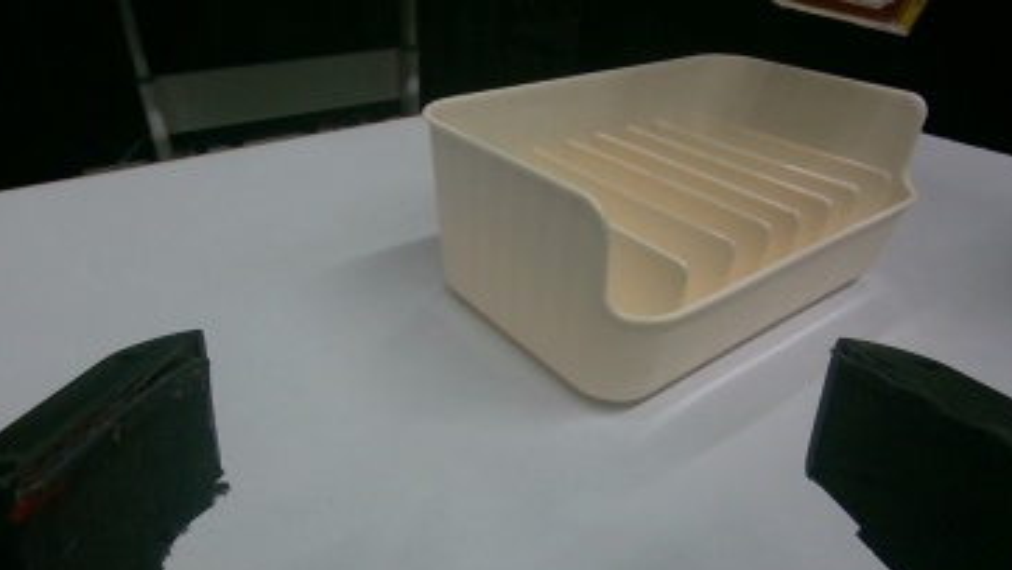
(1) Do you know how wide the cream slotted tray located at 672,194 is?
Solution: 241 mm
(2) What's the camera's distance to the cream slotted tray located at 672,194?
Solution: 283 mm
